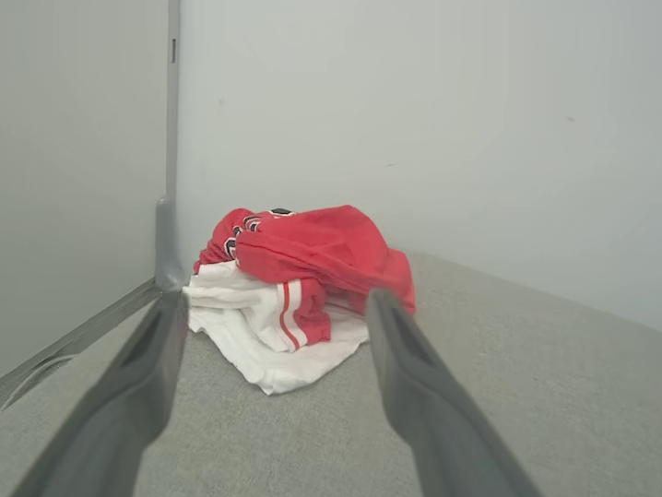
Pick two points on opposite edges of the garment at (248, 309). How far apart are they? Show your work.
True size ≈ 13.2 cm
Edges: (196, 274), (333, 367)
Apparent size = √((333 - 196)² + (367 - 274)²) = 166 px
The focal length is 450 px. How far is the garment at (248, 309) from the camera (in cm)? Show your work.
Distance from the camera = focal length × true size / apparent size = 450 × 13.2 / 166 = 35.8 cm
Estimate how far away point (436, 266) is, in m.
0.500
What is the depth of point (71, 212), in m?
0.711
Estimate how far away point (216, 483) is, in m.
0.248
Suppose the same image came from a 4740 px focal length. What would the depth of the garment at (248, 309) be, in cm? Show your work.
Distance from the camera = focal length × true size / apparent size = 4740 × 13.2 / 166 = 376.9 cm
